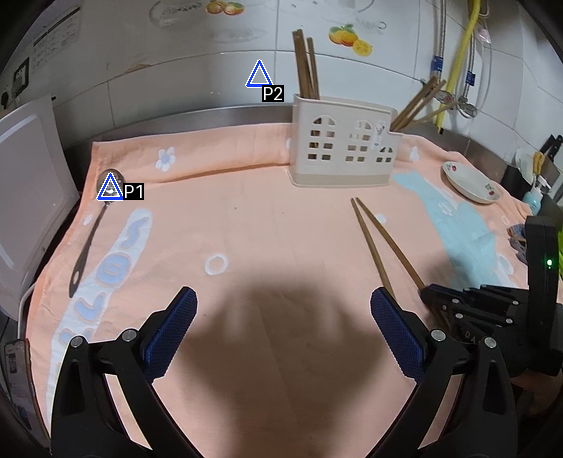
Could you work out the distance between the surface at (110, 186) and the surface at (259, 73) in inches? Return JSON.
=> {"value_in": 13.3}
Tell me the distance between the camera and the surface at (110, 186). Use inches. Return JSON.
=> {"value_in": 11.6}
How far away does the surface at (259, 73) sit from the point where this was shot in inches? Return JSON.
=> {"value_in": 12.4}
